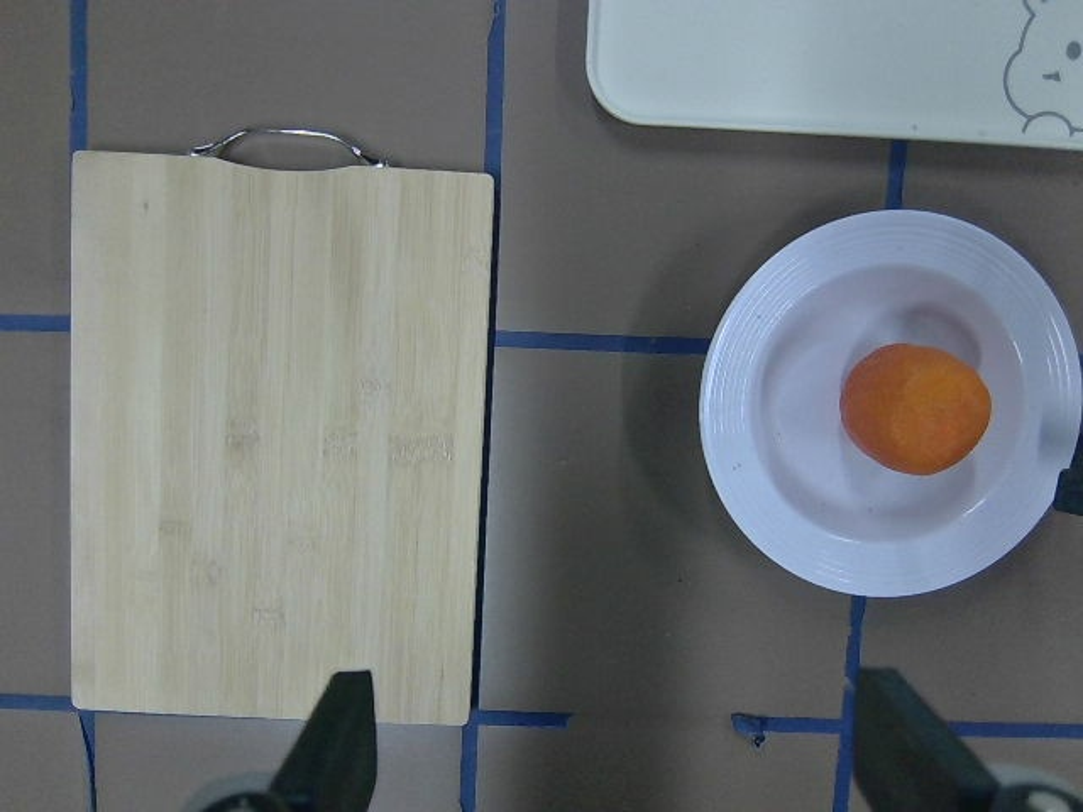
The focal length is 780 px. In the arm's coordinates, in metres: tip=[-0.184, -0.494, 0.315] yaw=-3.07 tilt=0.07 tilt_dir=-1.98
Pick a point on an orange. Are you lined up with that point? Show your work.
Orange: pixel (916, 405)
Where the gripper would land: (554, 475)
Offset right in the image ≈ 0.186 m
Offset up in the image ≈ 0.042 m
Image right, in the arm's axes = (cos(yaw), sin(yaw)) = (cos(-3.07), sin(-3.07)) = (-0.997, -0.072)
Image up, in the arm's axes = (-sin(yaw), cos(yaw)) = (0.072, -0.997)
Move = offset right * image right + offset up * image up = 0.186 * (-0.997, -0.072) + 0.042 * (0.072, -0.997) = (-0.182, -0.055) m
Goal = tip + move = (-0.184, -0.494) + (-0.182, -0.055) = (-0.366, -0.549) m
Length of the move = sqrt((-0.182)^2 + (-0.055)^2) = 0.190 m
Lined up (within 0.02 m)? 0.190 >= 0.02, so no
